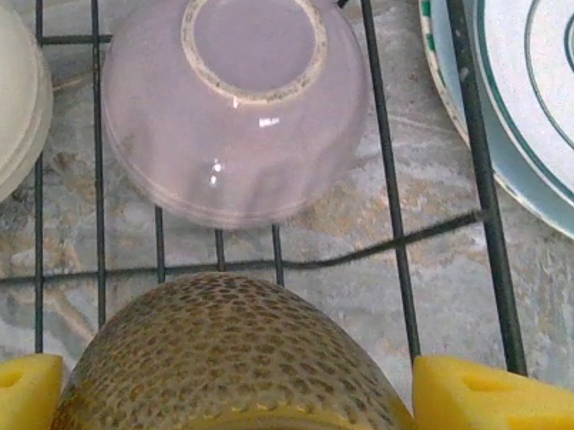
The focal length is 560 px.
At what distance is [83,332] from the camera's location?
0.809ft

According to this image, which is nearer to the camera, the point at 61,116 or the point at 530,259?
the point at 61,116

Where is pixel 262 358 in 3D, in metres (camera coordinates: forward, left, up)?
(0.079, 0.004, -0.020)

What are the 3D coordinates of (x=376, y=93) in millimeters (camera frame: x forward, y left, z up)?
(225, -35, 49)

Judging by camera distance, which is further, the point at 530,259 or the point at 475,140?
the point at 530,259

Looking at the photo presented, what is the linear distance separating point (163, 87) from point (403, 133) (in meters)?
0.147

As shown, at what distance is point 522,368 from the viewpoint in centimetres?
16.1

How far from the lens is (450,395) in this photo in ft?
0.263

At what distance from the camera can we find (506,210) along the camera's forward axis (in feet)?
0.976

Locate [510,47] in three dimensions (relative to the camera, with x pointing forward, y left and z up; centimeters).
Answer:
(28.3, -11.1, 8.3)

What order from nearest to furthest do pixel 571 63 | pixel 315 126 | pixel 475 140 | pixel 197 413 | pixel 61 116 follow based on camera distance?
pixel 197 413, pixel 475 140, pixel 315 126, pixel 61 116, pixel 571 63

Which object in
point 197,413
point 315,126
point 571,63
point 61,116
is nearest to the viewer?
point 197,413

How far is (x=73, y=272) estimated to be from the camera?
25.0cm

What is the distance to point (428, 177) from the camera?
0.292 metres

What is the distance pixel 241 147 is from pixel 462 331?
155 millimetres

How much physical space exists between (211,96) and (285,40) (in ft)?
0.109

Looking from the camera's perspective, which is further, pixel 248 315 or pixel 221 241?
pixel 221 241

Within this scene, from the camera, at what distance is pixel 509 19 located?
28.5cm

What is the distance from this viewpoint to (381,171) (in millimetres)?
288

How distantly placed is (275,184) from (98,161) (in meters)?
0.083

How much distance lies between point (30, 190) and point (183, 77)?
0.373ft

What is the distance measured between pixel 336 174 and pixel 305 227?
0.055m

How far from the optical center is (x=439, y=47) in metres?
0.282
